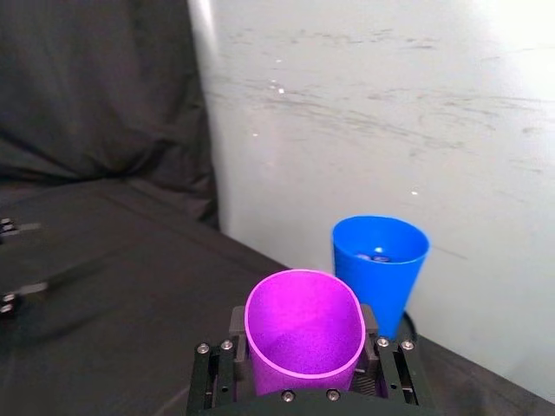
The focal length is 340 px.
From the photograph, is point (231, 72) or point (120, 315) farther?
point (231, 72)

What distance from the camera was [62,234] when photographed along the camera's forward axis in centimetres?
56.1

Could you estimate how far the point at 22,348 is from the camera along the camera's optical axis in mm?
358

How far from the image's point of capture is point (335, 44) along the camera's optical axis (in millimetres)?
604

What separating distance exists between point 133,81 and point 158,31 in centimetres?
11.1

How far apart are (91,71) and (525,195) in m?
0.75

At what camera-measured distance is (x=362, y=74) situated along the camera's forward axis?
59.0 centimetres

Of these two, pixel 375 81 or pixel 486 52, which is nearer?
pixel 486 52

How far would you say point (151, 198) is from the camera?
0.68m

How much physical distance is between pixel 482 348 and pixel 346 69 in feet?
1.84

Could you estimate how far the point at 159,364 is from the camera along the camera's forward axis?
0.34 meters

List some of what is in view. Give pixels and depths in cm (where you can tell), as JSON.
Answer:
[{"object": "purple cup", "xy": [304, 334], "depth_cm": 17.2}, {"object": "blue cup", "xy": [381, 259]}]

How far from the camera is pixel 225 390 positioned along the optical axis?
12.2 cm

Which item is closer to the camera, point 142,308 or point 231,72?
point 142,308

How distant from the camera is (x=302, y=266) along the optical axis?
34.80 inches

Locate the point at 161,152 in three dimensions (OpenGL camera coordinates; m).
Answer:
(-0.251, 0.122, -0.745)

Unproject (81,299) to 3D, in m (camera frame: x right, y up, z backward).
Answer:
(-0.244, -0.114, -0.424)

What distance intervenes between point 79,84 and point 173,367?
1.811ft
